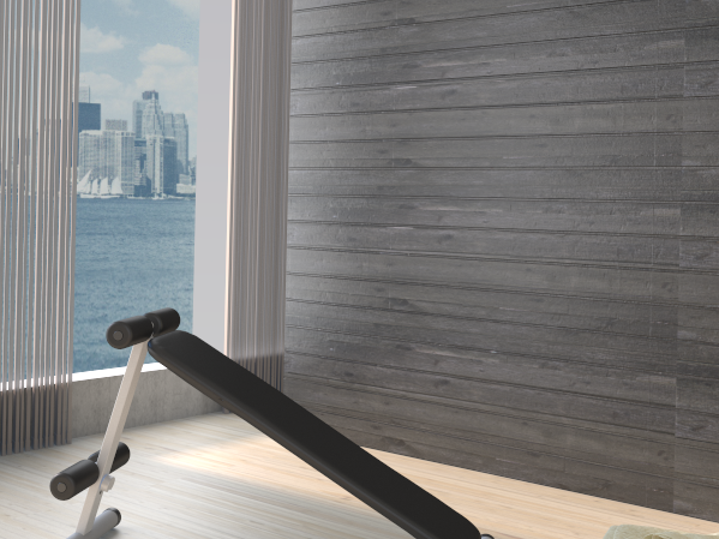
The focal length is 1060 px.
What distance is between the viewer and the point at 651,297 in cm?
395

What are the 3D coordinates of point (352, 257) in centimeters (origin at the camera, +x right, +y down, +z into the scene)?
(-3, -6, 488)

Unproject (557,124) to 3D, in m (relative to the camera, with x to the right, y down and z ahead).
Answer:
(0.78, -0.57, 4.17)

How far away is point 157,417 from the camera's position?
5.30 meters

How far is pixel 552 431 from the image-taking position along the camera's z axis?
4240mm

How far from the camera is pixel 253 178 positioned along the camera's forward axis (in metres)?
5.58

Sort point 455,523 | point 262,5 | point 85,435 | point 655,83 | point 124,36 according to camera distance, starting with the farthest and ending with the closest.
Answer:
point 124,36 → point 262,5 → point 85,435 → point 655,83 → point 455,523

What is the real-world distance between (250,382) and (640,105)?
1798 mm

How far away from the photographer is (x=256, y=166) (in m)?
5.60

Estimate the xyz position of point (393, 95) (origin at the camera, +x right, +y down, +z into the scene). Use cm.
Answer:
(15, -77, 470)

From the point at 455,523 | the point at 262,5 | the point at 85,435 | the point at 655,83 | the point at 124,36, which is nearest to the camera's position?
the point at 455,523

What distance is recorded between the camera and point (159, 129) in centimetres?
3377

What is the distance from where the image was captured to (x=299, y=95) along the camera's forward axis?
506 centimetres

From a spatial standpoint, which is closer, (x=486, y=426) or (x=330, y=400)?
(x=486, y=426)

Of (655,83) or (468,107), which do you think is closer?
(655,83)

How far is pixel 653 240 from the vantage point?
3.93 meters

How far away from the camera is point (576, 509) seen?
13.0 ft

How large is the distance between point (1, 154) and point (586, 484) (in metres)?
2.76

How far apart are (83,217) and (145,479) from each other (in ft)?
98.6

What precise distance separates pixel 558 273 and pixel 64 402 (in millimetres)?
2252

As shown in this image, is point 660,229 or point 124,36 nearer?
point 660,229

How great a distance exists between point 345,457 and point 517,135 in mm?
1697

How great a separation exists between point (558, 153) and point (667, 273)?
65 centimetres
